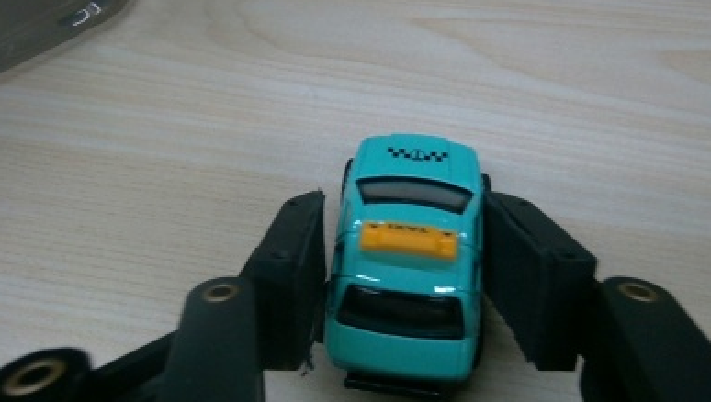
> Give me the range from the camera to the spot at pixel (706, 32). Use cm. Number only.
13.8
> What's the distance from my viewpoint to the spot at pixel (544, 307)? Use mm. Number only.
69
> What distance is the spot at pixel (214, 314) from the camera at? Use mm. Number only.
61
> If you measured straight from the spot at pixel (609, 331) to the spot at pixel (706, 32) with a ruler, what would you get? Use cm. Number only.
14.2
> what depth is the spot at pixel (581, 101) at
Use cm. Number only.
13.2
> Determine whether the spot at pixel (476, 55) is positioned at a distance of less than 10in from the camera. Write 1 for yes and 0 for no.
1
